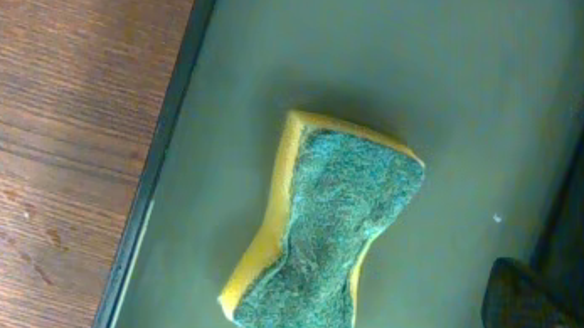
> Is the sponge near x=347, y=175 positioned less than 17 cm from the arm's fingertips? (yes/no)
yes
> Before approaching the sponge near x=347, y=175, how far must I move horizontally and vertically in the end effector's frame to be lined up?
right: 5.1 cm / down: 5.0 cm
